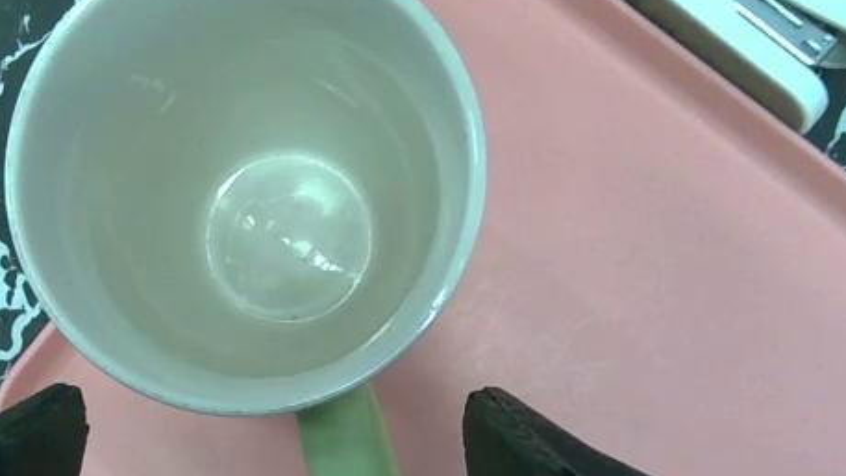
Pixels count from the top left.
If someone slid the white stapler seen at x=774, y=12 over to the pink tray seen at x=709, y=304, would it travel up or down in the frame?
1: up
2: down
2
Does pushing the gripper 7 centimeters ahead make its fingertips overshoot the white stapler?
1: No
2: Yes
1
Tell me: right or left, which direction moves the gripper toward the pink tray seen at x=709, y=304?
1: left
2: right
2
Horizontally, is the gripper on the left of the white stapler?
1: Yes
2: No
1
